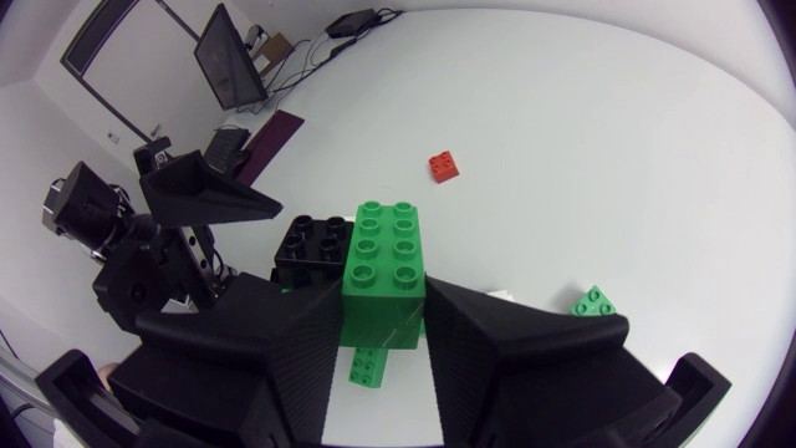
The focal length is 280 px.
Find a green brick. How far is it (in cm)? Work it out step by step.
Position in the image: (386, 274)
Opposite edges: (345, 273), (423, 277)
Size in the image = √((423 − 345)² + (277 − 273)²) = 78 px
Real size ≈ 3.0 cm
Depth = focal length × real size / size in the image = 280 × 3.0 / 78 = 10.8 cm
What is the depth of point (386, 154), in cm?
45.4
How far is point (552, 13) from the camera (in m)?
0.452
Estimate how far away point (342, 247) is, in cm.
12.0
